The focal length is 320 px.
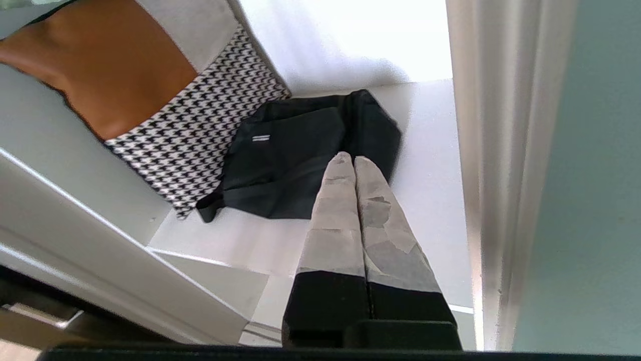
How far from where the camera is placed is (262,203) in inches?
24.43

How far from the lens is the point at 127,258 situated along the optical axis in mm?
700

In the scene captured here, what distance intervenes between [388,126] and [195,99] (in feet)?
1.288

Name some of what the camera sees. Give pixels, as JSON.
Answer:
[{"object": "sliding door", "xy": [591, 190]}]

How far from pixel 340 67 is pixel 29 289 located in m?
0.829

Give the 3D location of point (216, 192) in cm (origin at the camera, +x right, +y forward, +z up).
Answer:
(-22.2, 68.4, -2.9)

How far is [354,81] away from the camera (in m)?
0.771

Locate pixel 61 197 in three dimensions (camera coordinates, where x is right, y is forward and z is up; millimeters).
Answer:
(-484, 597, -34)

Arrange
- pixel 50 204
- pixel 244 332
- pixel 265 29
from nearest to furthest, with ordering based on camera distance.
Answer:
1. pixel 50 204
2. pixel 265 29
3. pixel 244 332

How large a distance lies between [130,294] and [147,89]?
0.445 meters

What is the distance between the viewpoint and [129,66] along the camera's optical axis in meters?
0.572

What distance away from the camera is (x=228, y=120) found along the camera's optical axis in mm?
716

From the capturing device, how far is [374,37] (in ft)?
2.204

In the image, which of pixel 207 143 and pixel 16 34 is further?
pixel 207 143

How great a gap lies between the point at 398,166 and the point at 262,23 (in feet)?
1.502

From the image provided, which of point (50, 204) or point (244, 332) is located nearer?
point (50, 204)

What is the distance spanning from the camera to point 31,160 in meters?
0.545

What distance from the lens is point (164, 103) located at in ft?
2.047
